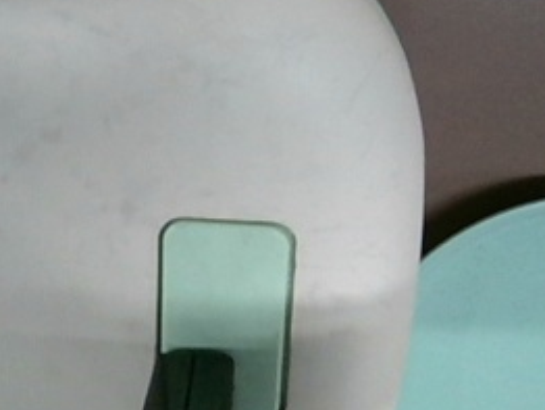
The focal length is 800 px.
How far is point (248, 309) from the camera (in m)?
0.151
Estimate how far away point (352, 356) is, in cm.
15.7
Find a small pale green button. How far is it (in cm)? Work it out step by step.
Position in the image: (227, 269)
Edges: (161, 321), (288, 321)
Size in pixels = 288 - 161 = 127 px
Physical size ~ 2.4 cm
Distance from the camera = focal length * physical size / size in pixels = 800 * 2.4 / 127 = 15.1 cm
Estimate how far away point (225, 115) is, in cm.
14.3
